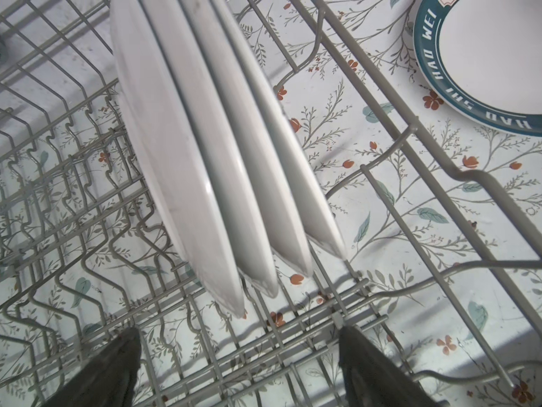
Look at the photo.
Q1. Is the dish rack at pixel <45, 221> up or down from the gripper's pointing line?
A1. down

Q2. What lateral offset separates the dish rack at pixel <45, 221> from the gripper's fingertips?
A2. 0.229 m to the left

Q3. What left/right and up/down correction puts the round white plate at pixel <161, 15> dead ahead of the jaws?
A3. 0.021 m to the left and 0.103 m up

